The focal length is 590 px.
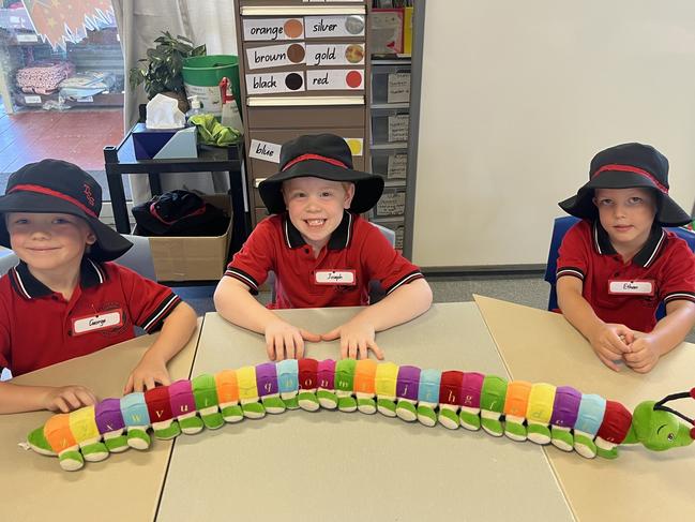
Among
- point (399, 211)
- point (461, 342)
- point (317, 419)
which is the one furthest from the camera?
point (399, 211)

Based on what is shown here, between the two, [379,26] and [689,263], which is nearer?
[689,263]

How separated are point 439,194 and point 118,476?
2.03m

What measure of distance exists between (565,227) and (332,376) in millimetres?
886

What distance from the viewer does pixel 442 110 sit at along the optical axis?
8.09 ft

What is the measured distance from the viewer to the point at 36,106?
3.11 metres

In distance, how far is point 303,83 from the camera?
2.17 m

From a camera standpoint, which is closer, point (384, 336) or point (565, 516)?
point (565, 516)

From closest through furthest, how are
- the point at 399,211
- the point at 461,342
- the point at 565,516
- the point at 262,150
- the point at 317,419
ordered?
the point at 565,516 → the point at 317,419 → the point at 461,342 → the point at 262,150 → the point at 399,211

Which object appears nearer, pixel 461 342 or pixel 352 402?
pixel 352 402

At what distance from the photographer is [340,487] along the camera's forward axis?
2.81 feet

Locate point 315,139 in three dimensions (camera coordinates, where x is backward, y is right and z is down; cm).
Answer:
(-135, -7, -28)

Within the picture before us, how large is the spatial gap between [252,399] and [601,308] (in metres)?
0.96

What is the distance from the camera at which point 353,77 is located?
7.09 ft

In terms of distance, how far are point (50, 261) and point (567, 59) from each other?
210cm

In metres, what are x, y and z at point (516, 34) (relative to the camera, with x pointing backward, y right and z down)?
(-2.34, 0.68, -0.90)

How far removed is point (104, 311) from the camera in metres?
1.27

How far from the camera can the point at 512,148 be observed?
8.39 ft

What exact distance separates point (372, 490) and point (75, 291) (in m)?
0.77

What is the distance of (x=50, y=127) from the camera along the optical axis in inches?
126

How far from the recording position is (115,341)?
4.30ft

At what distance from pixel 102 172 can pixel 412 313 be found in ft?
8.35

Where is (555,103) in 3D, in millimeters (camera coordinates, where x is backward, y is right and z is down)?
(-2475, 878, -666)
